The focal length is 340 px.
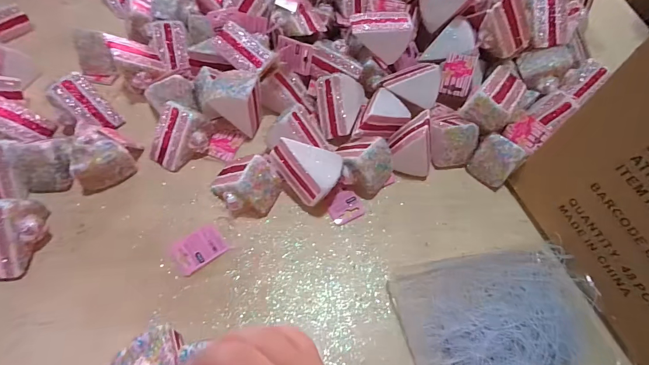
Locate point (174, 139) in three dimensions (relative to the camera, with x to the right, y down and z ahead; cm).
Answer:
(-20.7, -6.0, 46.3)

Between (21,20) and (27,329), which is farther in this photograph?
(21,20)

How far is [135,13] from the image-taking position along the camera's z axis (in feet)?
1.853

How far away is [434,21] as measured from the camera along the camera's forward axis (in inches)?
21.41

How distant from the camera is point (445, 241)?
1.447ft

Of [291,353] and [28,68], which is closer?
[291,353]

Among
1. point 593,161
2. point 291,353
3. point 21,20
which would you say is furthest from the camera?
point 21,20

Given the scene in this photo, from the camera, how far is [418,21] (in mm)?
566

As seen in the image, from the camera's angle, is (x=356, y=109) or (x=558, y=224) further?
(x=356, y=109)

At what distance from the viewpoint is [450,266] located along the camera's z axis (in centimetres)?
42.1

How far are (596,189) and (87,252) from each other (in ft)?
1.948

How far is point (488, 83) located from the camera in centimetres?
46.2

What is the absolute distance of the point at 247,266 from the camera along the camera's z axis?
41.5 centimetres

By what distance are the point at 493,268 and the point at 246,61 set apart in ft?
1.464

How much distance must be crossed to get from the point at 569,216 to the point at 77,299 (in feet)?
1.930

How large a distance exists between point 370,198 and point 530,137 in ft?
0.878

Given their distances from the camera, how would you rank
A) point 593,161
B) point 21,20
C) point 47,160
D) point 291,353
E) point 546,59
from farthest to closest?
point 21,20 → point 546,59 → point 47,160 → point 593,161 → point 291,353

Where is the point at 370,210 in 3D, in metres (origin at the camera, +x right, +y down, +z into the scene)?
(0.063, 0.039, 0.459)

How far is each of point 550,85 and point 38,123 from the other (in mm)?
770

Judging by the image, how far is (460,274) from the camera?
0.415 metres

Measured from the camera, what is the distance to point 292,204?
0.454 m

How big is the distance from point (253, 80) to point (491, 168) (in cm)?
35.2

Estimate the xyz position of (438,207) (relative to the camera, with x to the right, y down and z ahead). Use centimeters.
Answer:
(15.8, 3.4, 46.7)
